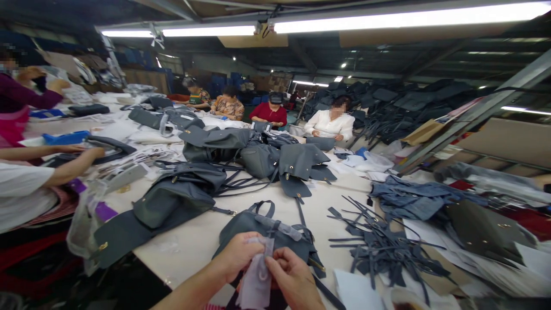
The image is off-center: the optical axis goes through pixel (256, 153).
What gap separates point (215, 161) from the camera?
944 millimetres

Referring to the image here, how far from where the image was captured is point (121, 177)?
2.224 feet

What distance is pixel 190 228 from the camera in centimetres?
53.3

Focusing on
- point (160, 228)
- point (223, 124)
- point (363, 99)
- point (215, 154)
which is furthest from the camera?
point (363, 99)

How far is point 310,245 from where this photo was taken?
1.156 ft

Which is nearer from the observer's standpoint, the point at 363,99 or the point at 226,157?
the point at 226,157

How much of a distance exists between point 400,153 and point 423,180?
1.319 feet

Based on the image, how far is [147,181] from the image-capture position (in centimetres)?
74.8

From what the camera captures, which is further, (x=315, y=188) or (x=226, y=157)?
(x=226, y=157)

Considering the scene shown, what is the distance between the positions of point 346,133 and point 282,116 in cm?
86.3

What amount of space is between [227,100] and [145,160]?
1.297 metres

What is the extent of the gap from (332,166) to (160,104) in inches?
76.29

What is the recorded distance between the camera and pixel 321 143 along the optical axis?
125.0 cm

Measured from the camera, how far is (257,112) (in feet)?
6.181

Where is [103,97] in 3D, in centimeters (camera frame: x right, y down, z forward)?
(-214.3, -104.9, 189.7)

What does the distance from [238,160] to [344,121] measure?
136.7 centimetres

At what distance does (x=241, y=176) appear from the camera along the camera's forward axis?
841 millimetres

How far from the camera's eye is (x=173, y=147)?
103.1cm

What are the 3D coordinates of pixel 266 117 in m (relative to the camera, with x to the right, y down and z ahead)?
(0.152, -0.674, 1.902)

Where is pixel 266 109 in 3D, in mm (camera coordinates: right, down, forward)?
(145, -823, 1879)

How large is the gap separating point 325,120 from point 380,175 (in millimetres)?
955

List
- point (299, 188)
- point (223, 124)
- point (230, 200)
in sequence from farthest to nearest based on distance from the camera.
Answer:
1. point (223, 124)
2. point (299, 188)
3. point (230, 200)

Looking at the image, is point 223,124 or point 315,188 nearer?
point 315,188
